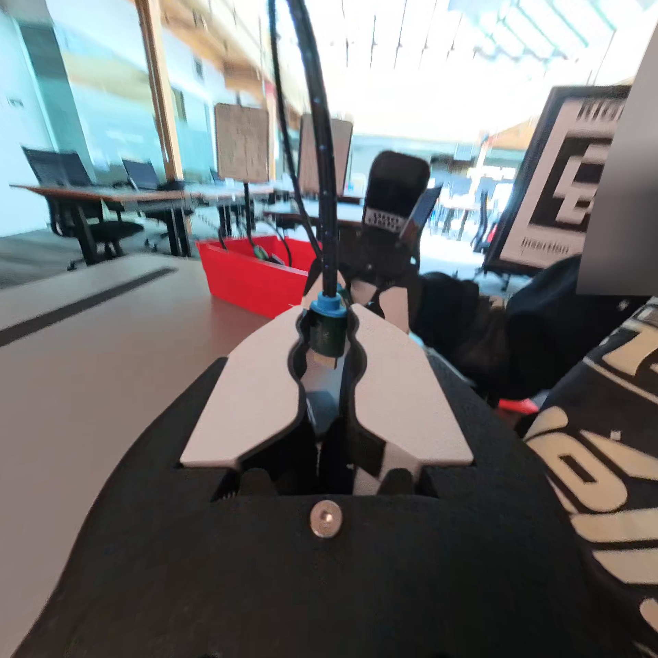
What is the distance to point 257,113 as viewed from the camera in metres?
1.31

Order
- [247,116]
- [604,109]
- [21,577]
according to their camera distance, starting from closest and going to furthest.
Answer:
[21,577] < [604,109] < [247,116]

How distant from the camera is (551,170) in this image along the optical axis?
1.586ft

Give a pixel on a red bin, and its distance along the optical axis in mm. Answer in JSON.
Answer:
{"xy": [249, 274], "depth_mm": 461}

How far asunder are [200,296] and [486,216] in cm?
419.3

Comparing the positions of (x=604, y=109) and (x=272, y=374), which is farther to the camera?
(x=604, y=109)

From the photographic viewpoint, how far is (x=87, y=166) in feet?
13.99

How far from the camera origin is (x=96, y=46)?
4032 millimetres

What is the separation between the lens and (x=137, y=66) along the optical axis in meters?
4.67

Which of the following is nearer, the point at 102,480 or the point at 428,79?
the point at 102,480

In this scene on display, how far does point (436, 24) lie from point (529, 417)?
6225 millimetres

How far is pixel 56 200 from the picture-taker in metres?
1.98

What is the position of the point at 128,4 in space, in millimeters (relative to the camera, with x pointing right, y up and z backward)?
(-3194, 5157, -4394)

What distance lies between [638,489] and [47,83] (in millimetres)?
6537

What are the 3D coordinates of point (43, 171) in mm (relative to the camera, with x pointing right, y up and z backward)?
(-2284, 1263, -2210)

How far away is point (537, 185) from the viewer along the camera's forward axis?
49.7 centimetres

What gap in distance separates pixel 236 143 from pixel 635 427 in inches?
64.61

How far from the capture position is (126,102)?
457.5 cm
